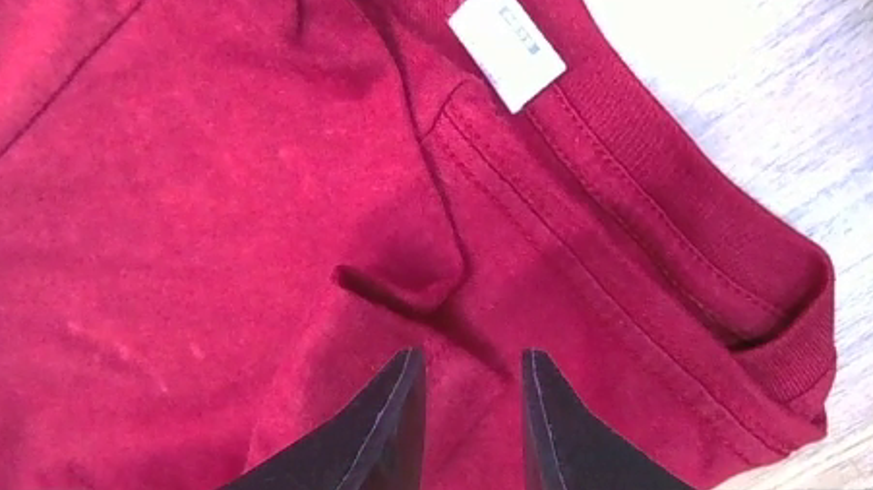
(1) You're trying to reach the red cloth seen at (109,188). Move left or right? Return JSON.
Solution: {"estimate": "left"}
(2) Suppose you drive the end effector forward by 5 in. Would you still come up short of the red cloth? Return JSON.
Solution: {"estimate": false}
(3) From the tips of the fingers, how far forward along the approach axis is the white neck label (inches)? A rough figure will do. Return JSON.
Solution: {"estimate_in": 3}
